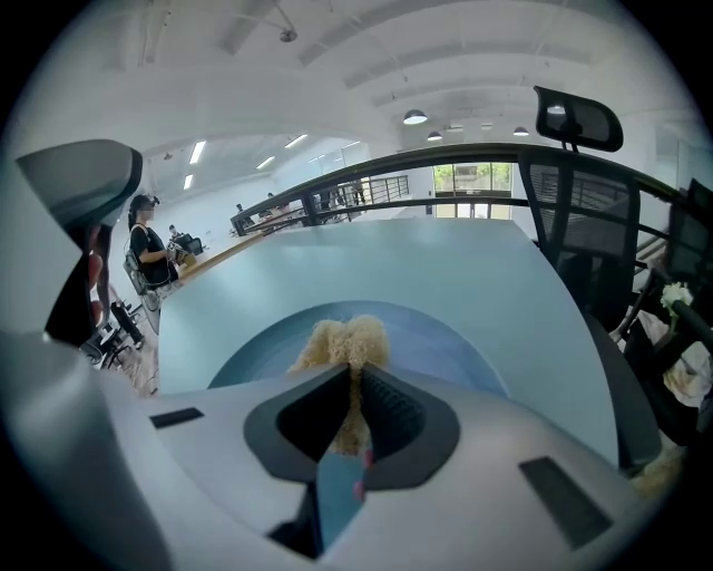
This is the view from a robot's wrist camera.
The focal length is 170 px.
1. Find which of point column 357, row 124 and point column 222, row 197 lies farther from the camera. Answer in a sentence.
It would be point column 222, row 197.
2. please estimate depth for point column 426, row 127
Answer in metres. Tell me briefly.
4.30 meters from the camera.
3. how far point column 222, row 197 from point column 426, row 127
Answer in metres. Tell me briefly.
Estimated: 7.47 meters.
4. Which has the larger depth value, point column 284, row 258 or point column 318, row 309? Answer in a sentence.
My answer is point column 284, row 258.
